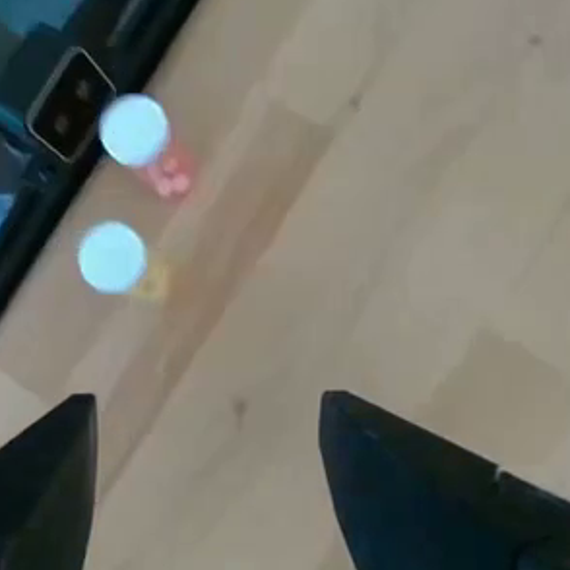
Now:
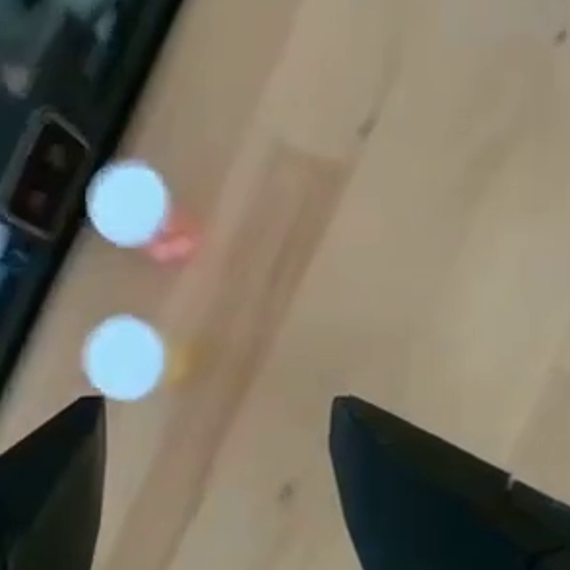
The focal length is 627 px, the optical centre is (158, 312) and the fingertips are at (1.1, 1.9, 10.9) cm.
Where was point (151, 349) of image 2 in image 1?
[136, 247]
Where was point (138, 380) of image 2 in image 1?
[119, 275]
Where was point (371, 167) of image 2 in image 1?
[352, 137]
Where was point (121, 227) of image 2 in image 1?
[124, 148]
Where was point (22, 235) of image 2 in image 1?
[45, 156]
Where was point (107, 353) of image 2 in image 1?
[99, 248]
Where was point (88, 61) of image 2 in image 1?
[123, 11]
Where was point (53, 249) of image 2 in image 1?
[70, 175]
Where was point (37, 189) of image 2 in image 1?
[63, 114]
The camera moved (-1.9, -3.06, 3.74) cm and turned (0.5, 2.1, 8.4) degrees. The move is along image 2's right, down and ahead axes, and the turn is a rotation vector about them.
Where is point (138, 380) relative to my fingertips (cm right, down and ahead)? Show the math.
Same point in image 1: (119, 275)
Lens distortion: small
With the camera's turn undone = (119, 275) rotated by (-0.5, -2.1, -8.4) degrees = (91, 288)
Disparity in y = 288 - 380 = -92 px
Pixels from centre = 288 - 312 = -24 px
Depth = (focal length × move down - pixels from centre × move ahead) / disparity = (627 × (-3.06) - (-24) × 3.74) / (-92) = (-1918.62 - (-89.76)) / (-92) = -1828.86 / (-92) = 19.9 cm
Right of the camera = (x - centre x) × depth / focal length = (138 - 158) × 19.9 / 627 = -0.6 cm
Down from the camera = (y - centre y) × depth / focal length = (380 - 312) × 19.9 / 627 = 2.2 cm
From the fingertips = (right, down, depth) - fingertips = (-0.6, 2.2, 19.9) - (1.1, 1.9, 10.9) = (-1.7, 0.3, 9.0) cm
If I closed now, would that point be between the fingertips? no
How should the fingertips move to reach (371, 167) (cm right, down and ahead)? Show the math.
Same point in image 1: (352, 137)
Lens distortion: small
With the camera's turn undone = (352, 137) rotated by (-0.5, -2.1, -8.4) degrees = (300, 120)
Disparity in x = 300 - 371 = -71 px
Pixels from centre = 300 - 158 = 142 px
Depth = (focal length × move right - pixels from centre × move ahead) / disparity = (627 × (-1.9) - 142 × 3.74) / (-71) = (-1191.3 - 531.08) / (-71) = -1722.38 / (-71) = 24.3 cm
Right of the camera = (x - centre x) × depth / focal length = (371 - 158) × 24.3 / 627 = 8.3 cm
Down from the camera = (y - centre y) × depth / focal length = (167 - 312) × 24.3 / 627 = -5.6 cm
From the fingertips = (right, down, depth) - fingertips = (8.3, -5.6, 24.3) - (1.1, 1.9, 10.9) = (7.2, -7.5, 13.4) cm
If I closed now, would that point be between the fingertips? no
